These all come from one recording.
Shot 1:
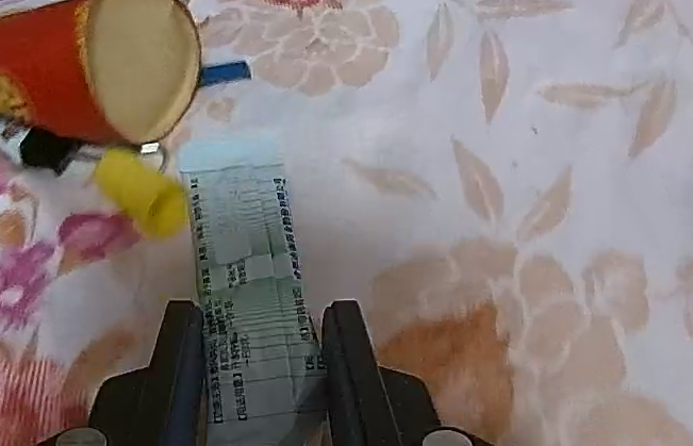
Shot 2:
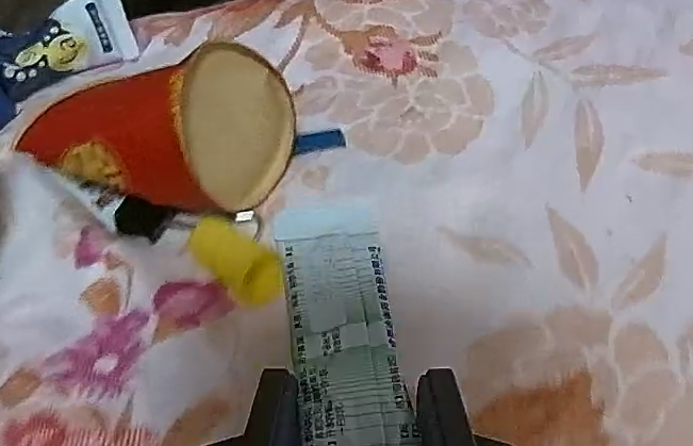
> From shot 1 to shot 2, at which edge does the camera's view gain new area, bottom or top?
top
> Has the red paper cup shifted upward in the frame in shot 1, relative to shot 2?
yes
